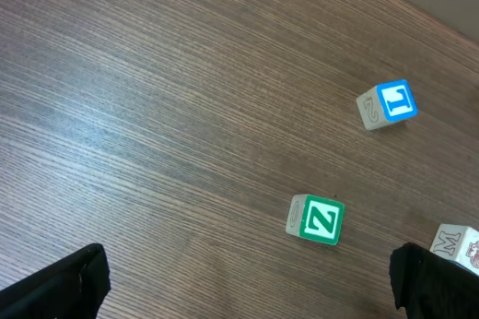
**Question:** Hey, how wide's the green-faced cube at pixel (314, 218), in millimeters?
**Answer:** 38 millimeters

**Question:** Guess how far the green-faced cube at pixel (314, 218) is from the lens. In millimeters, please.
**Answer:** 208 millimeters

